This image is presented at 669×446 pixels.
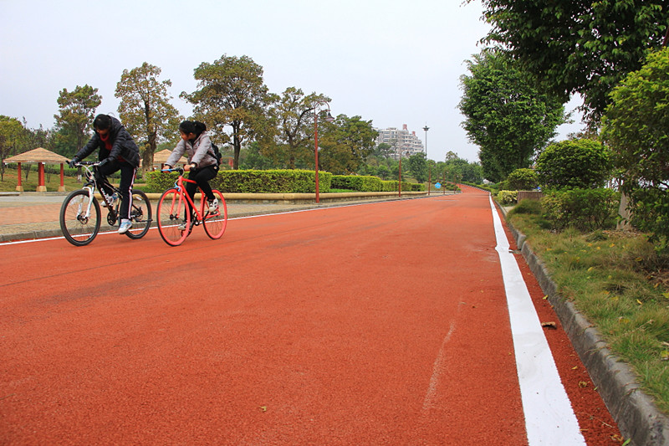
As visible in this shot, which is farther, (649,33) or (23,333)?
(649,33)

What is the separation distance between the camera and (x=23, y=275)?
458cm

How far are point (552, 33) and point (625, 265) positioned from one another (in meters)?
6.04

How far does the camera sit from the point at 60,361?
99.1 inches

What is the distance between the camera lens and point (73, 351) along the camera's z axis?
266 centimetres

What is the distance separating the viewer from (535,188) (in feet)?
89.6

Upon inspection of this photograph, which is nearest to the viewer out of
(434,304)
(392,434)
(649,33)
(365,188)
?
(392,434)

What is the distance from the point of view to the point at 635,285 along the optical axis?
3596 millimetres

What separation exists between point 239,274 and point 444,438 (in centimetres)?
335

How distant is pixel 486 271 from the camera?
211 inches

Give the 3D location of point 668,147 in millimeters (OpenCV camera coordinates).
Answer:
(2967, -668, 3852)

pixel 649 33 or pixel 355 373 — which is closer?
pixel 355 373

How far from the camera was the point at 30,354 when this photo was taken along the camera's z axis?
259 centimetres

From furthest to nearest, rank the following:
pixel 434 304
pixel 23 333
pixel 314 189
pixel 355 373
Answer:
pixel 314 189 → pixel 434 304 → pixel 23 333 → pixel 355 373

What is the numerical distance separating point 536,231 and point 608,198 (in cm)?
126

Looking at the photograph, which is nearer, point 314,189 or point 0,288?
point 0,288

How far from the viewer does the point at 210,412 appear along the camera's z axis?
201 cm

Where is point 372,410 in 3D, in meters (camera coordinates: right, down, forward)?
(0.18, 0.88, 2.05)

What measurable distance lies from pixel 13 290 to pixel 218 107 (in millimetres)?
33598

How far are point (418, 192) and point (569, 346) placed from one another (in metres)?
61.0

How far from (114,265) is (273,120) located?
3355 cm

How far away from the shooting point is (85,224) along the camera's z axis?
6852 millimetres

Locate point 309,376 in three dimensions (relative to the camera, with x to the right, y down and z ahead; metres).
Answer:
(-0.14, 0.85, 2.38)
